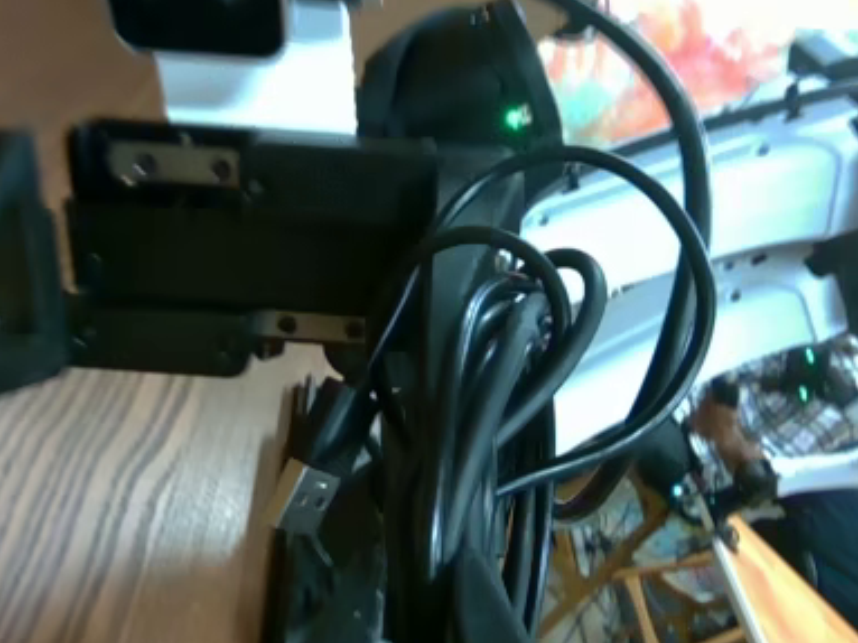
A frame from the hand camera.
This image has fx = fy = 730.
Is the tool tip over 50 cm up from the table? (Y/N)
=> N
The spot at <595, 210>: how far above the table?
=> 29.2 cm
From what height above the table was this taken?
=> 32.6 cm
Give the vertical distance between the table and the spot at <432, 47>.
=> 28.5 cm
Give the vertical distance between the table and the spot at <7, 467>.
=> 0.0 cm
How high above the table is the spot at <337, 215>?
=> 25.3 cm
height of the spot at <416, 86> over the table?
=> 27.4 cm
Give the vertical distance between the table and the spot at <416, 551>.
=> 27.3 cm
